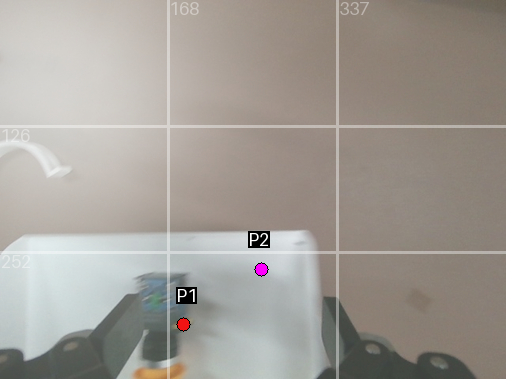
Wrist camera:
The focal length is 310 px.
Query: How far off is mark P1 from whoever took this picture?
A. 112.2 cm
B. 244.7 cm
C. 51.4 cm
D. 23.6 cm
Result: D
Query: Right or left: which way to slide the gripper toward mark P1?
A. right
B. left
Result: B
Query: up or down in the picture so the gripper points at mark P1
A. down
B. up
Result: A
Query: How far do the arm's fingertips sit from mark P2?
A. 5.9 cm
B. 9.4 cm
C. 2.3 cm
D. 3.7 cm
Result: B
